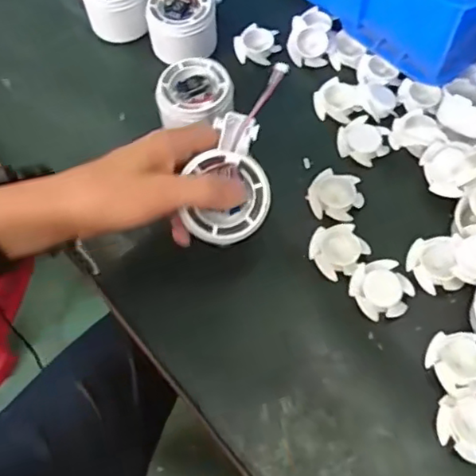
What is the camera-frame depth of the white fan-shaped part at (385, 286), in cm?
40.8
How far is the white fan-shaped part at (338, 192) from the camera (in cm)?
44.8
